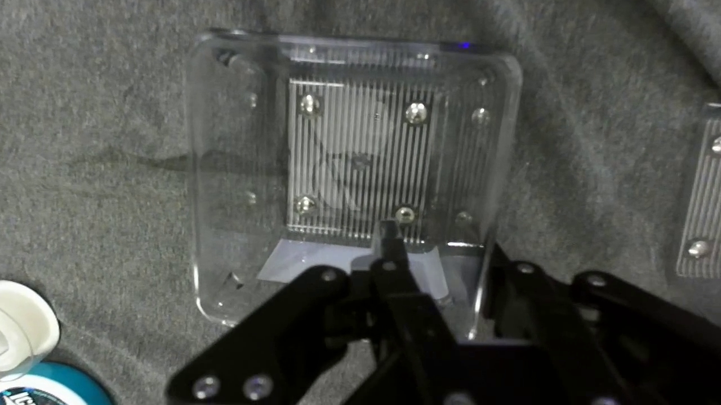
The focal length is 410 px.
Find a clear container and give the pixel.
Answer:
(361,182)

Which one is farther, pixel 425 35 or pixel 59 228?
pixel 59 228

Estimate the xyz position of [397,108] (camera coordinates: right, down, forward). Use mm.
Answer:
(17, -46, 198)

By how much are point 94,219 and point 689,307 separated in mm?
321

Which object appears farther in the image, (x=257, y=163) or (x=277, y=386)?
(x=257, y=163)

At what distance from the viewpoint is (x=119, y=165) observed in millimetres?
224

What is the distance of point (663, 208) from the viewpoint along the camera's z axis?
198 millimetres

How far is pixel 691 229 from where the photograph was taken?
0.655 feet

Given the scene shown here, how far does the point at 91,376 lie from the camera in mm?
267

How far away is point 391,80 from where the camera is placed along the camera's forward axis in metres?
0.194

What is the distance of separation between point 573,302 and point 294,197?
147mm

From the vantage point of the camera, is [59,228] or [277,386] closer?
[277,386]

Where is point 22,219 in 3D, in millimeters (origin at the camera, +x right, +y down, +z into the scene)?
(-196, 9, 239)

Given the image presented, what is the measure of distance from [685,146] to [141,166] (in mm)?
269

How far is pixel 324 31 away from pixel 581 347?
0.548 ft

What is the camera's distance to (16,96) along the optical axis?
0.219m

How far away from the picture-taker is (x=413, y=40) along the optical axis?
0.622 feet

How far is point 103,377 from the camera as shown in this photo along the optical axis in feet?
0.875
